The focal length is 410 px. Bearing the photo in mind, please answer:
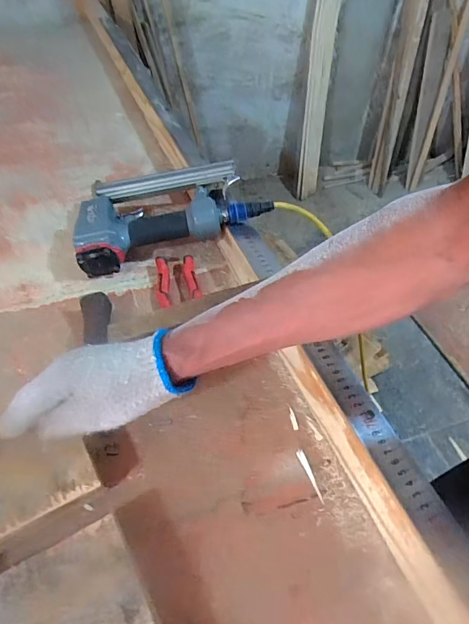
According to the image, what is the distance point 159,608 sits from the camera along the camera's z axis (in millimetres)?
318

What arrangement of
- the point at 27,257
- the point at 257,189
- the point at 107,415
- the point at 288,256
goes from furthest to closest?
1. the point at 257,189
2. the point at 288,256
3. the point at 27,257
4. the point at 107,415

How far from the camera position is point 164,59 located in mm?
1685

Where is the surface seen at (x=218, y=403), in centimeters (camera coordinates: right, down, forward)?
(-1.8, 10.1, 44.6)

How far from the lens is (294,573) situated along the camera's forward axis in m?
0.340

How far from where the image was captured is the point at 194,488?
0.383 m

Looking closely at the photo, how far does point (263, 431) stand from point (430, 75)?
2024mm

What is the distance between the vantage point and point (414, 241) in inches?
11.73

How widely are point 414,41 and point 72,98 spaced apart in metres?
1.412

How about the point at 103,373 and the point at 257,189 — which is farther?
the point at 257,189

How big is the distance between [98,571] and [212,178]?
0.494 m

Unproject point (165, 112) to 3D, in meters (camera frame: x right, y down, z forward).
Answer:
(-0.136, -0.393, 0.797)

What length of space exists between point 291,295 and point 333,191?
1963 mm

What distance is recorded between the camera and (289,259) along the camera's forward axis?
181.3cm

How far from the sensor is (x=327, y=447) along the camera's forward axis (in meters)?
0.417

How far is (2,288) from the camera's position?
1.750ft

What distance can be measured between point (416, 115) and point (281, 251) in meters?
0.996

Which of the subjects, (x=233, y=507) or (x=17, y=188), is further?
(x=17, y=188)

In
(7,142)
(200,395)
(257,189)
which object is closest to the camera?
(200,395)

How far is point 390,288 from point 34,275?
1.519 feet

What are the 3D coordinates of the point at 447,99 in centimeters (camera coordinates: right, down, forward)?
(105.1, -105.1, 200.4)

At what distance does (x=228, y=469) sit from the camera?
400mm
